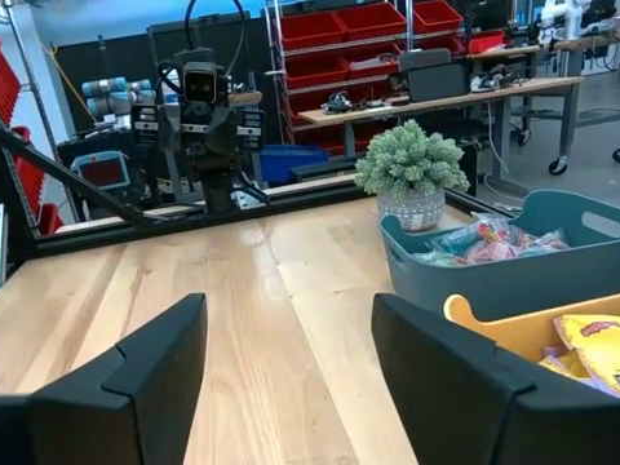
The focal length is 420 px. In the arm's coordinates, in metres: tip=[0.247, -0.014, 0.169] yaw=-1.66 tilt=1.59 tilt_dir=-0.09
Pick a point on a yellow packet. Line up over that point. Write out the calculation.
Yellow packet: pixel (616, 342)
Spot straight below the gripper: below the image
Offset right in the image ≈ 0.204 m
Offset up in the image ≈ 0.136 m
Image right, in the arm's axes = (cos(yaw), sin(yaw)) = (cos(-1.66), sin(-1.66)) = (-0.089, -0.996)
Image up, in the arm's axes = (-sin(yaw), cos(yaw)) = (0.996, -0.089)
Move = offset right * image right + offset up * image up = 0.204 * (-0.089, -0.996) + 0.136 * (0.996, -0.089) = (0.117, -0.215) m
Goal = tip + move = (0.247, -0.014) + (0.117, -0.215) = (0.364, -0.229) m
Distance to move = sqrt(0.117^2 + (-0.215)^2) = 0.245 m
Lined up before moving (within 0.02 m)? 0.245 >= 0.02, so no
